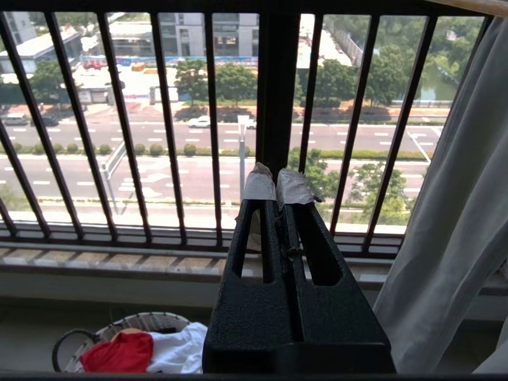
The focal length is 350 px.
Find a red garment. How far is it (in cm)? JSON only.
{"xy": [120, 356], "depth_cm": 82.2}
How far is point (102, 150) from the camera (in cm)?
104.1
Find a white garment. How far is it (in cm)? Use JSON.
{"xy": [177, 352], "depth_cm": 86.5}
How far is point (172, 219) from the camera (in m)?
1.210
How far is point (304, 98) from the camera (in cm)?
90.2
